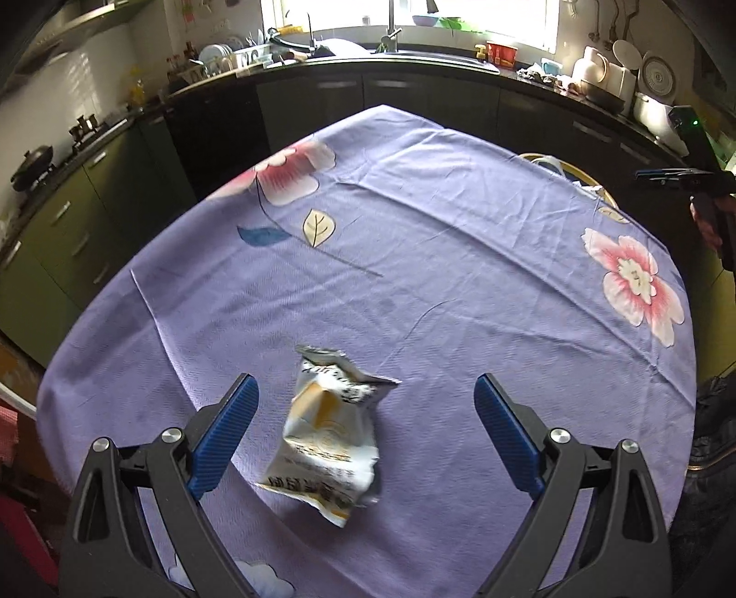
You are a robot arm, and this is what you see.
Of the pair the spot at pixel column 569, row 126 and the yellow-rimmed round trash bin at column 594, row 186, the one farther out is the spot at pixel column 569, row 126.
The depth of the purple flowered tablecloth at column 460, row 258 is two hundred fifteen millimetres.
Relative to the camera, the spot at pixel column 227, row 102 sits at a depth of seven hundred ninety millimetres.
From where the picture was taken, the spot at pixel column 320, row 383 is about one hundred twenty-eight millimetres away.
